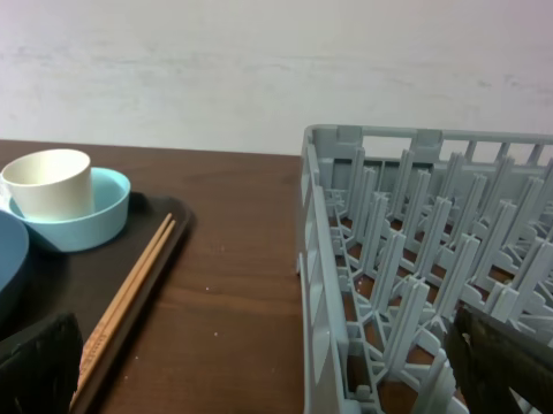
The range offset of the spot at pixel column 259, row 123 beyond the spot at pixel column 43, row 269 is 25 cm.
